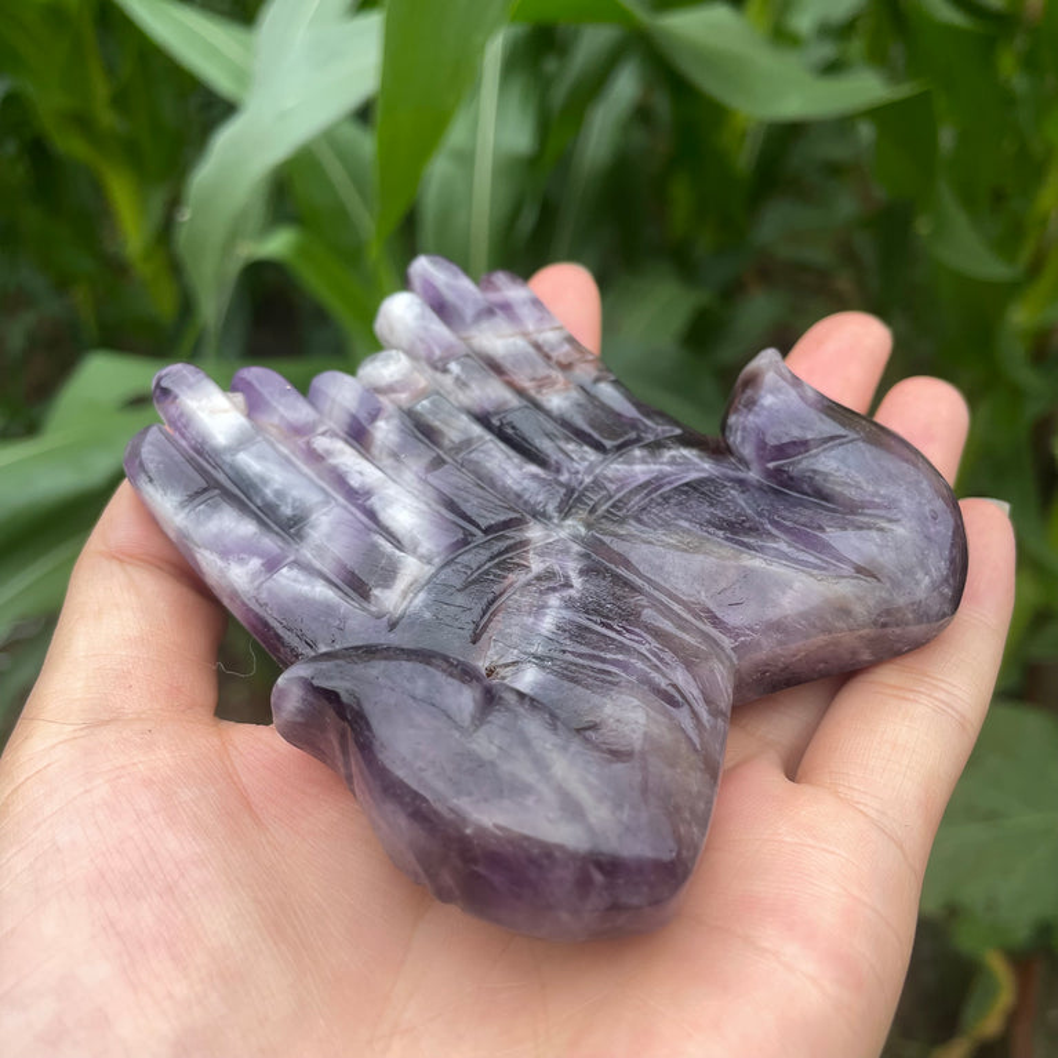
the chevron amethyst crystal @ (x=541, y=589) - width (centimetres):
9.3
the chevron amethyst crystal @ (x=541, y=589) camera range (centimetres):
17.1
